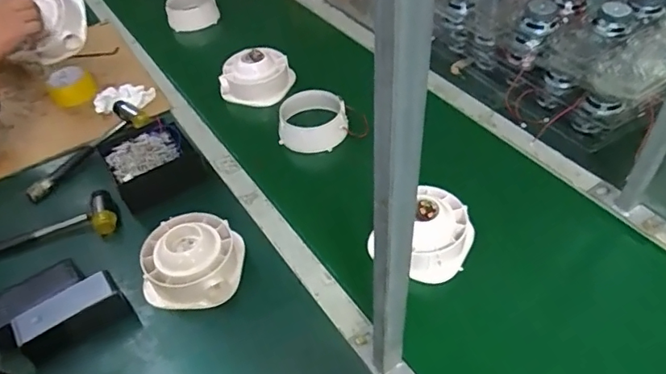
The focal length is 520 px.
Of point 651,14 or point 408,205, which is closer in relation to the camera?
point 408,205

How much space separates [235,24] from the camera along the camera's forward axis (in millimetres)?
1257

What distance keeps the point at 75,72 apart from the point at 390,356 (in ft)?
2.84

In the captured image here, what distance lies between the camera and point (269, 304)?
71.6 centimetres

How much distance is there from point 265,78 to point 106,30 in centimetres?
47.9

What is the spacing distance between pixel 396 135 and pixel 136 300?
51.7cm

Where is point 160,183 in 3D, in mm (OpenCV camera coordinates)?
(-281, -6, 844)

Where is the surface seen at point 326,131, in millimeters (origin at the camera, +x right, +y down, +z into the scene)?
(-12, -97, 909)

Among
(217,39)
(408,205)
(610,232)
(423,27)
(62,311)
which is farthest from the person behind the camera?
(217,39)

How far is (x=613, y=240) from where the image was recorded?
2.515 ft

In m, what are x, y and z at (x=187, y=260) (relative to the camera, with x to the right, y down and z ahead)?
(-0.199, 0.101, 0.708)

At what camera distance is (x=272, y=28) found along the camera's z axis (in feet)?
4.04

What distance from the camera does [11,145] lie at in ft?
3.19

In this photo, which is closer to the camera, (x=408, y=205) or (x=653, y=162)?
(x=408, y=205)

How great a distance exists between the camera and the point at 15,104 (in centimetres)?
106.2

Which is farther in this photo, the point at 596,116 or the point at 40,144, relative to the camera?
the point at 40,144

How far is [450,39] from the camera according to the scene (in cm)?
105.9

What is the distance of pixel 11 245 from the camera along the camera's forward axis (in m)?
0.80

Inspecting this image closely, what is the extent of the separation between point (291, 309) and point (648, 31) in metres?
0.72

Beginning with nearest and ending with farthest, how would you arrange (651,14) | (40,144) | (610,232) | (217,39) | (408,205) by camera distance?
(408,205) → (610,232) → (651,14) → (40,144) → (217,39)

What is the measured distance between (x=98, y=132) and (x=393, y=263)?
731mm

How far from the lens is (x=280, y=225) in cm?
80.1

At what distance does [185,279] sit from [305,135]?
0.35 m
